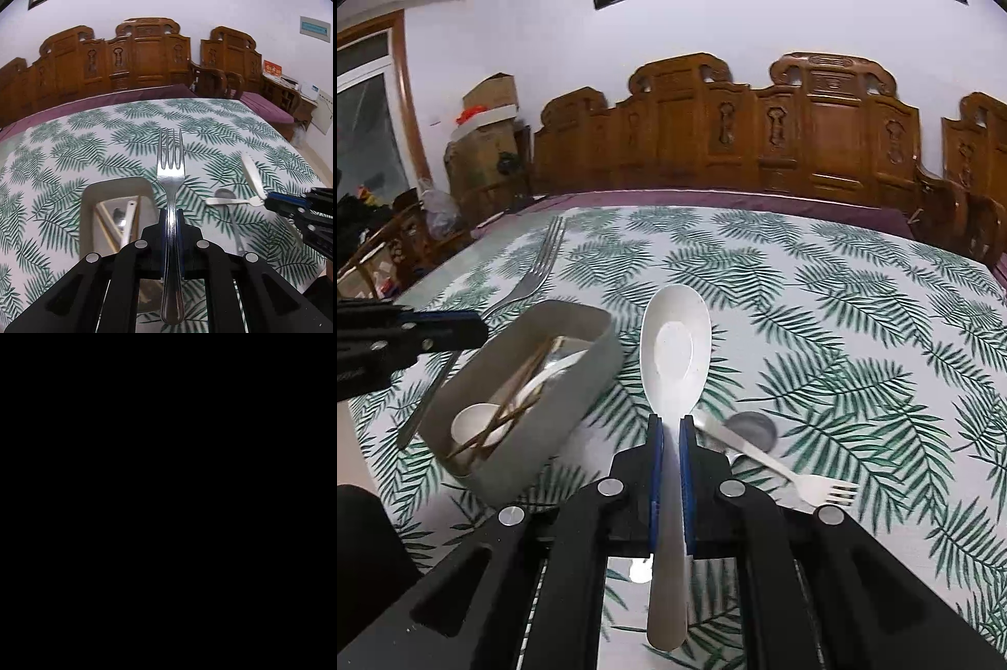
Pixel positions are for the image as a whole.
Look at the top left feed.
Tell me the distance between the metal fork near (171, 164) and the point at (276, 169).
37.6cm
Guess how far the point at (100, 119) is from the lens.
53.9cm
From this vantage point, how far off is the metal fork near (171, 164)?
15.2cm
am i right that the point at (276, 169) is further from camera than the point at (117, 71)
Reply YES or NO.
NO
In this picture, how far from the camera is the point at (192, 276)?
6.6cm
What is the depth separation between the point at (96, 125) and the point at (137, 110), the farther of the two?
7.7cm
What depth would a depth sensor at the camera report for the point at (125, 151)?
40.2cm
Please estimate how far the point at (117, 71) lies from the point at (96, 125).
84.8cm
